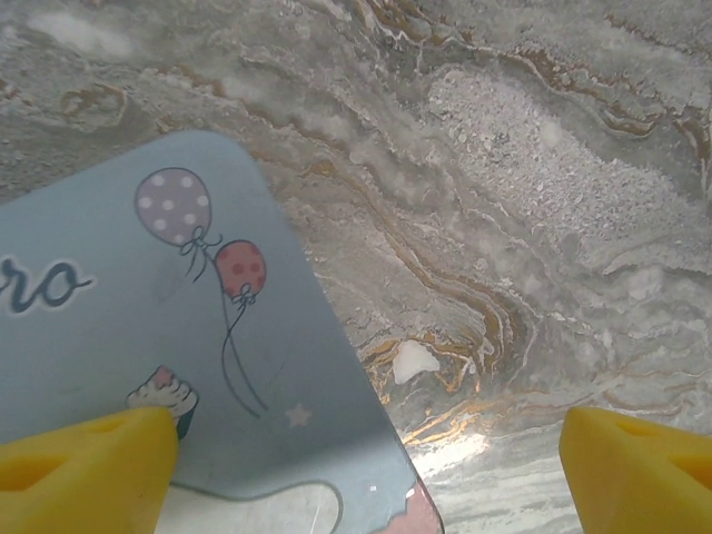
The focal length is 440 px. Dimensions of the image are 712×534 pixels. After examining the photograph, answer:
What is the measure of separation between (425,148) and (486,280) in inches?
2.60

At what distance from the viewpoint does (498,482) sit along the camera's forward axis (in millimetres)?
203

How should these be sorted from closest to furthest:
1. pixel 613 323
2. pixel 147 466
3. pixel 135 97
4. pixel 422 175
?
pixel 147 466
pixel 135 97
pixel 422 175
pixel 613 323

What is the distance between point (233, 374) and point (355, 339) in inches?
3.53

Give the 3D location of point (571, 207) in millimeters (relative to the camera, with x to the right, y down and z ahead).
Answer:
(103, -29, 212)

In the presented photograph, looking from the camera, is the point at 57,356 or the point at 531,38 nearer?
the point at 57,356

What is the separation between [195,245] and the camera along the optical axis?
0.096 m

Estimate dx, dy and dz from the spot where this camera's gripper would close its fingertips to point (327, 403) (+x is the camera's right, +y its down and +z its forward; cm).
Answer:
(-0.9, -0.2, 1.2)

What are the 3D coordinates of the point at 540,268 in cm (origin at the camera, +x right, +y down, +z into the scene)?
(8.5, 0.0, 20.8)

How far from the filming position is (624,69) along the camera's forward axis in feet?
0.724

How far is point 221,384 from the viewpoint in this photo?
0.098 meters

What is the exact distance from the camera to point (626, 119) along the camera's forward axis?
0.725ft

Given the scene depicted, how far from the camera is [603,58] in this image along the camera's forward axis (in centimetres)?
21.7

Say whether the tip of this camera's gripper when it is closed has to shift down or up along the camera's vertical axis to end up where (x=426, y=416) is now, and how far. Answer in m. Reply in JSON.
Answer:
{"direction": "down", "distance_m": 0.031}

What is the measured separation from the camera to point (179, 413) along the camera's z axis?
0.096 meters

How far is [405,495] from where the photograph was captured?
0.362 ft

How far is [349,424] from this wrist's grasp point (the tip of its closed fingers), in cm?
1.4

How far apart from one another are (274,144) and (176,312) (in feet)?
0.327

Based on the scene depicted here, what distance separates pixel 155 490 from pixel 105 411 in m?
0.020

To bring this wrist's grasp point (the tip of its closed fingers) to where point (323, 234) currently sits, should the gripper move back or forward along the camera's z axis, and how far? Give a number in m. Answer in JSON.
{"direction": "forward", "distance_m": 0.088}

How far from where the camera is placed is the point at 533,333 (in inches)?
8.15

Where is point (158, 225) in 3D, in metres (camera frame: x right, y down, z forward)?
(-0.044, -0.009, 0.094)

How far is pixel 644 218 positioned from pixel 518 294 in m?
0.085

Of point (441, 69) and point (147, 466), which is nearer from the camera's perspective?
point (147, 466)

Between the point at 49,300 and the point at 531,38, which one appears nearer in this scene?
the point at 49,300

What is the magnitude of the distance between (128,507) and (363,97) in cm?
16.3

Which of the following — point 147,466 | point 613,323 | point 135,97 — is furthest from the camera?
point 613,323
